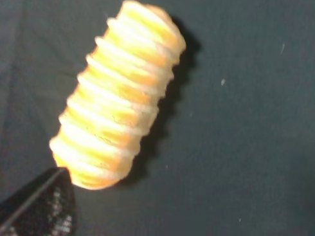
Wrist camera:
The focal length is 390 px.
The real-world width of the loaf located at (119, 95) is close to six centimetres.
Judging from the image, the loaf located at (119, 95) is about fourteen centimetres long.
